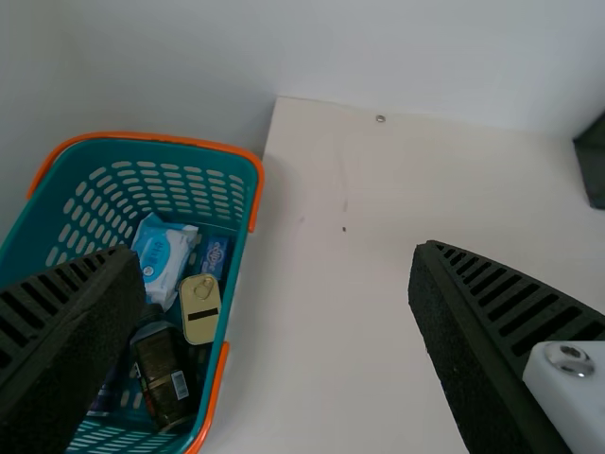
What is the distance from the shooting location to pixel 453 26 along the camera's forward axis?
45.9cm

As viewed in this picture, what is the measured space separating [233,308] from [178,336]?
0.121 meters

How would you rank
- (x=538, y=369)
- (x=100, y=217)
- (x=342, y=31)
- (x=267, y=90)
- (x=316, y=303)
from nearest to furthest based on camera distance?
(x=538, y=369) < (x=316, y=303) < (x=342, y=31) < (x=100, y=217) < (x=267, y=90)

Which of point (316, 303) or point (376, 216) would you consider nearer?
point (316, 303)

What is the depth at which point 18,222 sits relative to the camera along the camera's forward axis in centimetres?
40.4

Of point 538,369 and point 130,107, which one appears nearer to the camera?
point 538,369

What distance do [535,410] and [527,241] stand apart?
1.682ft

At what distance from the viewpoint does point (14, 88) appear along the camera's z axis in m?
0.487

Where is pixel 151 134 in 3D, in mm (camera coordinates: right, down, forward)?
(-206, -118, 500)

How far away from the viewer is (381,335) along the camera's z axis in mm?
433

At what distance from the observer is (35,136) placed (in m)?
0.529

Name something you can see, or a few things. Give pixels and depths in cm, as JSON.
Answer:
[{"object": "wipes pack", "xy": [163, 257], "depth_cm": 56.4}, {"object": "basket", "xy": [248, 204], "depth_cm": 43.4}, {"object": "dark bottle", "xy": [166, 374], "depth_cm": 46.6}, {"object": "blue box", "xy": [215, 255], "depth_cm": 59.2}, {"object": "gold tin", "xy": [200, 309], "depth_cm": 52.6}]

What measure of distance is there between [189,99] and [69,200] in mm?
263

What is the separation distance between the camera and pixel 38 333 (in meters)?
0.076

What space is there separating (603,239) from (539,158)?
0.479 ft

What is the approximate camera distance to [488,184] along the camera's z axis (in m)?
0.538

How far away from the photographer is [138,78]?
602 millimetres

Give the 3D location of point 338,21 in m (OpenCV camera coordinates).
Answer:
(0.047, -0.259, 0.474)
